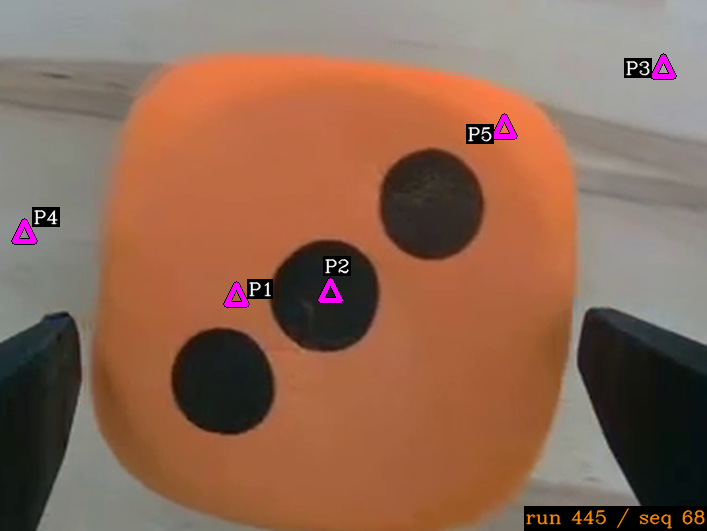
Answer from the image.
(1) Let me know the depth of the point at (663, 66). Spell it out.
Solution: one hundred ninety-two millimetres
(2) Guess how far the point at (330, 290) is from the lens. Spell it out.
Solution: one hundred nine millimetres
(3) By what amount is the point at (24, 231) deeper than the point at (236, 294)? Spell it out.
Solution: seventy-five millimetres
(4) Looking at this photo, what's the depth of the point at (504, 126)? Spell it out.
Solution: one hundred eleven millimetres
